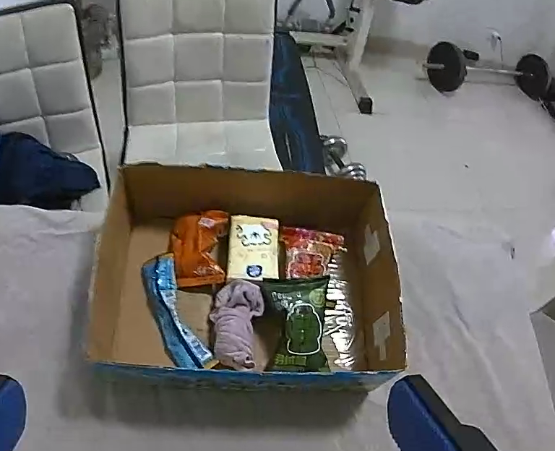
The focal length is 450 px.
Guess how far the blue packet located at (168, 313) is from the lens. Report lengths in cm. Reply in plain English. Along the camera's viewing axis, the blue packet located at (168, 313) is 53 cm out.
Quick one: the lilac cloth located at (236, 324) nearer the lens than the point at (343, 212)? Yep
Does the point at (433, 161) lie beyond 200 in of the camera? Nope
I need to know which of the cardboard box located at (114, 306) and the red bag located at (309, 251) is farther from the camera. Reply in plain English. Checking the cardboard box located at (114, 306) against the red bag located at (309, 251), the farther from the camera turns out to be the red bag.
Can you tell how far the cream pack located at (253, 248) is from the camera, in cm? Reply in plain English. The cream pack located at (253, 248) lies at roughly 56 cm from the camera.
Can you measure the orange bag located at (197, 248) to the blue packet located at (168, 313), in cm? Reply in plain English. The distance from the orange bag located at (197, 248) to the blue packet located at (168, 313) is 9 cm.
